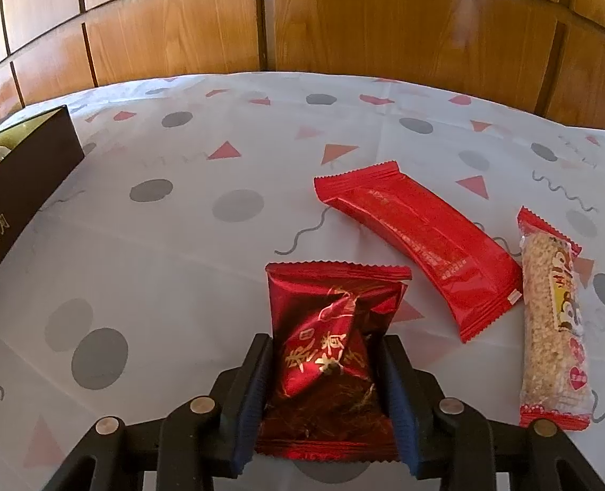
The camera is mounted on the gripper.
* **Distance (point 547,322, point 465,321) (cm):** 4
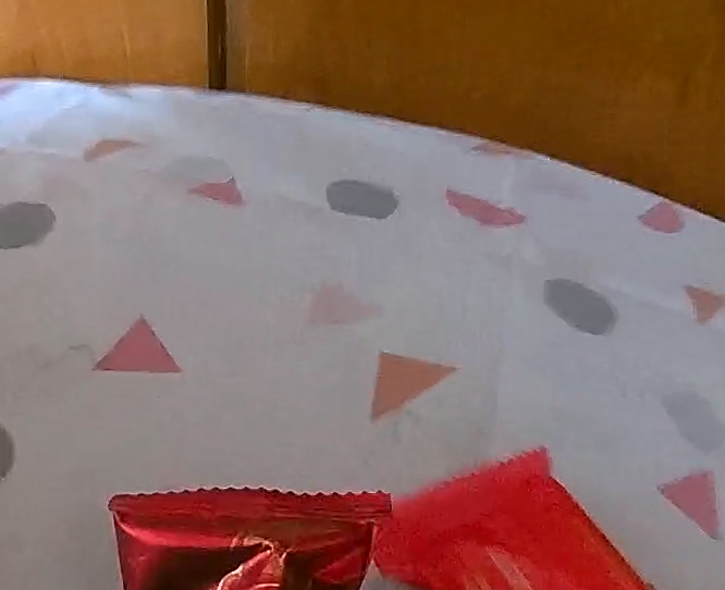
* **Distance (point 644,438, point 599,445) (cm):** 2
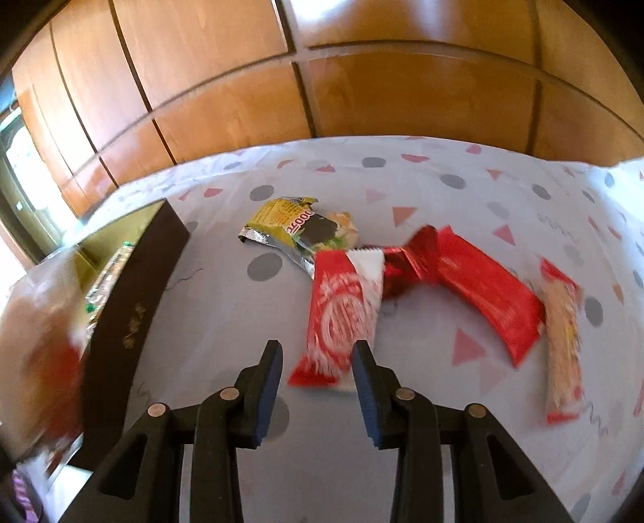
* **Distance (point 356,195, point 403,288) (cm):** 13
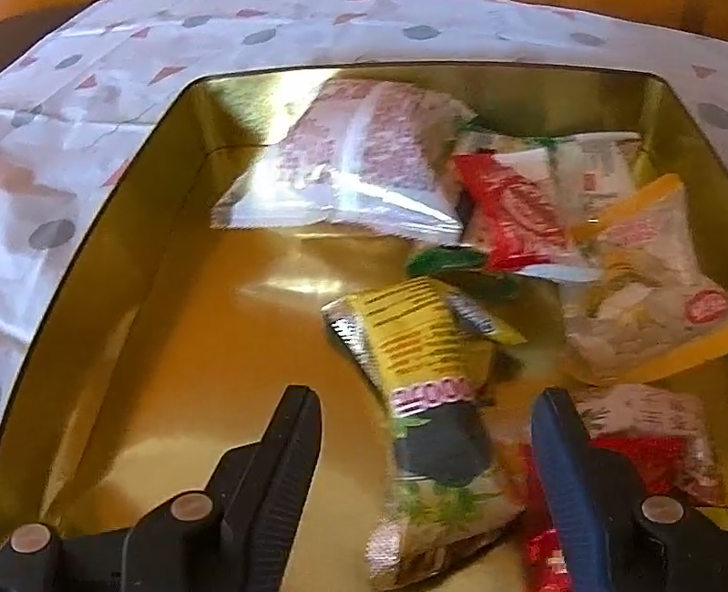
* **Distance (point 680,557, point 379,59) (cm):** 39
